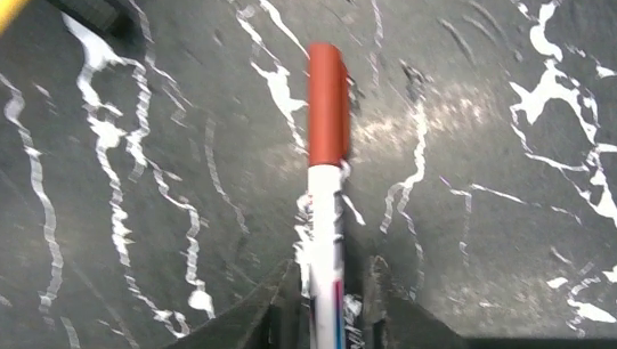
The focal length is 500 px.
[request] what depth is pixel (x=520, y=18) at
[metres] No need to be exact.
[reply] 0.16 m
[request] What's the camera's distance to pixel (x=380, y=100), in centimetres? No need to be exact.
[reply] 17 cm
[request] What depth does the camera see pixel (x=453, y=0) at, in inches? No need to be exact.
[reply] 7 in
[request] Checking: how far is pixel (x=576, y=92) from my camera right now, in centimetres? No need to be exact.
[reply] 16 cm
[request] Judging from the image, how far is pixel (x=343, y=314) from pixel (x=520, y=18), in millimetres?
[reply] 117 mm
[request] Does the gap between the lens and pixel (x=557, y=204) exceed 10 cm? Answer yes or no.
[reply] Yes
